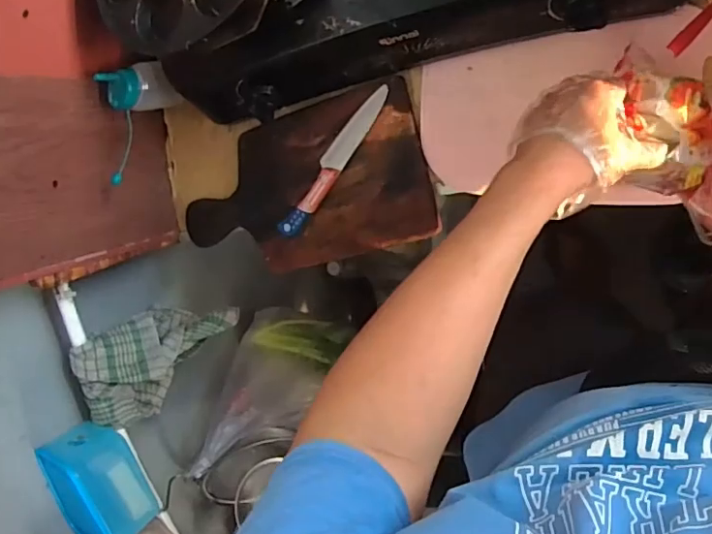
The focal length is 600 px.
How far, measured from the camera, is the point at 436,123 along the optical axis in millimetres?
628

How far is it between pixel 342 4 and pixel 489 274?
33.6 cm

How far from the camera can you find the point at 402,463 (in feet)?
1.22

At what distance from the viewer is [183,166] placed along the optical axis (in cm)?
78.4

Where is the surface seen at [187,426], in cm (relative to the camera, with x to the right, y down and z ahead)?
(-28.4, 24.2, 90.8)

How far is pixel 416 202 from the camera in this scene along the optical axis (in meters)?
0.64

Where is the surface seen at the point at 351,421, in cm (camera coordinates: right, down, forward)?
(-0.7, 9.6, 37.4)

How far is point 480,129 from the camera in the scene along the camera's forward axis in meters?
0.60

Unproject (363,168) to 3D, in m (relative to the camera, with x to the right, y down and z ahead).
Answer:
(0.006, -0.109, 0.669)

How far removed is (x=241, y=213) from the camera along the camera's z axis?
2.445 feet

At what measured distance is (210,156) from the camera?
754 millimetres

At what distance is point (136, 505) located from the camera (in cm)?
68.8

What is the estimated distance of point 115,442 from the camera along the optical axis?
0.69 metres
